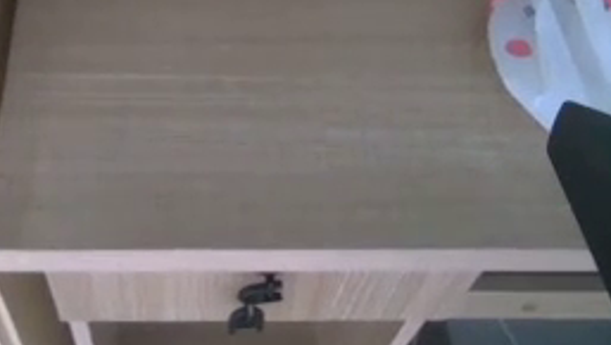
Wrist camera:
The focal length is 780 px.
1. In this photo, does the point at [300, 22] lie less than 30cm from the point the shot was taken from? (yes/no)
no
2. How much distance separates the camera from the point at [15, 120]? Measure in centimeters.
47.5cm
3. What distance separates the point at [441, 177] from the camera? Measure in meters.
0.500m
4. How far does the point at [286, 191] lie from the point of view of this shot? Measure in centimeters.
47.7cm
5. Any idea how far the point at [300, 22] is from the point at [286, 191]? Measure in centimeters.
13.7cm
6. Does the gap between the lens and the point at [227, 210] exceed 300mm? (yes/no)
yes
